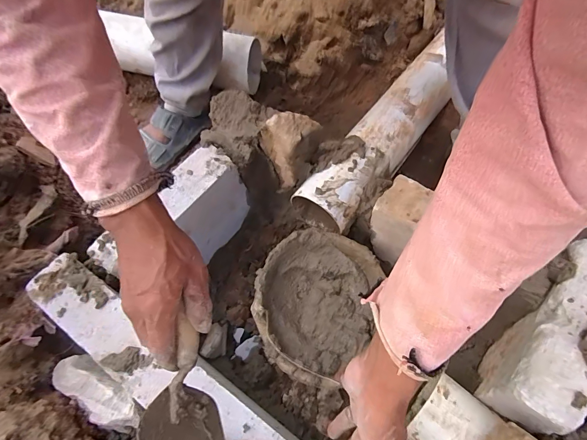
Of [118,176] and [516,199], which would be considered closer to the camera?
[516,199]

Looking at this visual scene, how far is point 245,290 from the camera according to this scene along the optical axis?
71.7cm

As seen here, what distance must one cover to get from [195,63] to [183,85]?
5.1cm

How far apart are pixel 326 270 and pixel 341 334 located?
115 millimetres

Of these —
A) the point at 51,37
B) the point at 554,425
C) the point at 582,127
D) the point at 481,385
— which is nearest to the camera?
the point at 582,127

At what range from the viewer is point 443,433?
0.417m

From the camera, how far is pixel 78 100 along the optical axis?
0.257 m

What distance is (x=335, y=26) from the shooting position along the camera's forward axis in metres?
0.783

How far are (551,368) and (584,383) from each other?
31 millimetres

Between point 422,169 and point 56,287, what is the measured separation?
2.457ft

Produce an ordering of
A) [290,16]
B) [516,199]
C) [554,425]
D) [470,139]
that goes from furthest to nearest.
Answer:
[290,16] → [554,425] → [470,139] → [516,199]

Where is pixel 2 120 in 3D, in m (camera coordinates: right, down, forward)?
(-0.648, -0.222, 0.785)

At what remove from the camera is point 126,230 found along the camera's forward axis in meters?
0.292

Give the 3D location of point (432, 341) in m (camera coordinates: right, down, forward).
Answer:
(0.104, 0.091, 0.245)

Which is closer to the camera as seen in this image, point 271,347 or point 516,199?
point 516,199

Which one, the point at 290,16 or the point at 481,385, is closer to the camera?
the point at 481,385

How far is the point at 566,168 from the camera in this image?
0.558ft

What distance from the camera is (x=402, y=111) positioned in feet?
2.135

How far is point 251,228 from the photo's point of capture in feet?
2.460

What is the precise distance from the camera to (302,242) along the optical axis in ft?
1.973

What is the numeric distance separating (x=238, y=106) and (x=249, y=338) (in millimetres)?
442

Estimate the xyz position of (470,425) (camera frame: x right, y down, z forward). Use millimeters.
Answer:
(228, 265, 417)

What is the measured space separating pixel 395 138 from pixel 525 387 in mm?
441
